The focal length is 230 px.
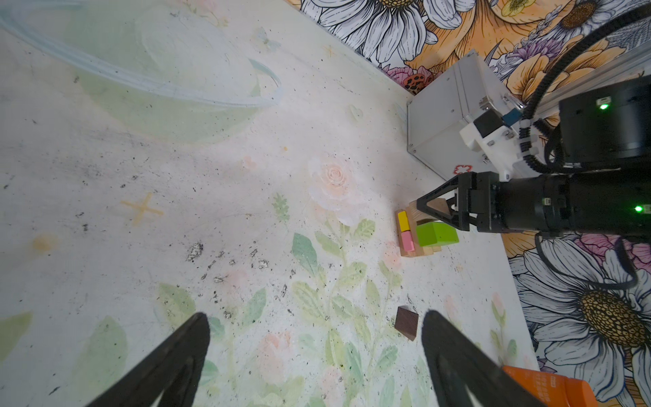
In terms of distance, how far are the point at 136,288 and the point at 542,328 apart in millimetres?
850

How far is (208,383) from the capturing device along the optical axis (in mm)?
197

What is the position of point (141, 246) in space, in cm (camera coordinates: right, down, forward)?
(-15.6, 4.2, 20.2)

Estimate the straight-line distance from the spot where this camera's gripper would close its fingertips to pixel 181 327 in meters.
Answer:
0.050

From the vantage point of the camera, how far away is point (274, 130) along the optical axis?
0.324m

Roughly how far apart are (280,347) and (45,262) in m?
0.203

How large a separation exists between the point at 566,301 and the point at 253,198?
2.526 feet

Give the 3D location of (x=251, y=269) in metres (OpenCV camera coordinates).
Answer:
(-0.071, 0.074, 0.246)

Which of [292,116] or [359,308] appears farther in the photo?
[292,116]

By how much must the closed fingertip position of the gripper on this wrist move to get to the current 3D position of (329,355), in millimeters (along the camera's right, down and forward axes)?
(14, 120, 168)

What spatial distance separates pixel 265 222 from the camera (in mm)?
272

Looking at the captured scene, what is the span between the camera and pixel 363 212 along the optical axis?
366 mm

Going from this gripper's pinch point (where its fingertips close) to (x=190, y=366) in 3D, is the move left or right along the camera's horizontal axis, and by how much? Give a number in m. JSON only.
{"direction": "left", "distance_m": 0.045}

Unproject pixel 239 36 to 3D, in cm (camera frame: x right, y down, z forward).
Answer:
(-11.8, -22.6, 34.8)

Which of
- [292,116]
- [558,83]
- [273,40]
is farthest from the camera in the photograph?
[558,83]

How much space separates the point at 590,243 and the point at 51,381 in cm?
91.5

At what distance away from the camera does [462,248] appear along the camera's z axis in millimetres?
497

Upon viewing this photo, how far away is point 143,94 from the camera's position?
245 mm

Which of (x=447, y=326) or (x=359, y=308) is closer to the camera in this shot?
(x=447, y=326)

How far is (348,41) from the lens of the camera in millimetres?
542

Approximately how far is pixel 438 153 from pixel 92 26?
55.9 centimetres

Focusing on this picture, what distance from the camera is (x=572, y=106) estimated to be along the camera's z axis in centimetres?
20.5

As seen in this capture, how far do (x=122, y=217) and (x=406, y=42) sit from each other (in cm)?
62.4

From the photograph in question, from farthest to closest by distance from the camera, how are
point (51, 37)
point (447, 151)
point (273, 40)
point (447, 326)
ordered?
point (447, 151)
point (273, 40)
point (51, 37)
point (447, 326)

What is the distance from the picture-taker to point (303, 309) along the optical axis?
263mm

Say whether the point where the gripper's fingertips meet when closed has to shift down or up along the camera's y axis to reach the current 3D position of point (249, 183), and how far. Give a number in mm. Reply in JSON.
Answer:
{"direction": "up", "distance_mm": 64}

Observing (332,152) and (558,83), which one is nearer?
(332,152)
